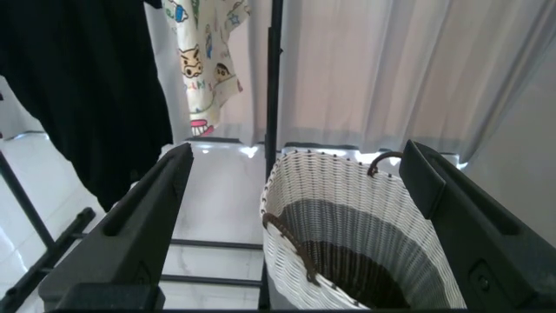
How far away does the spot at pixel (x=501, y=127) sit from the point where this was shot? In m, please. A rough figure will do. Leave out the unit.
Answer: 1.12
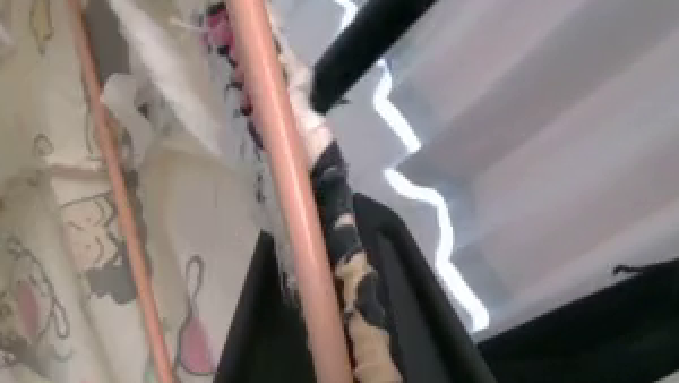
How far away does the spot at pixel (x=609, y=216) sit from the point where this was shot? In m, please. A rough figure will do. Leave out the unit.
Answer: 1.38
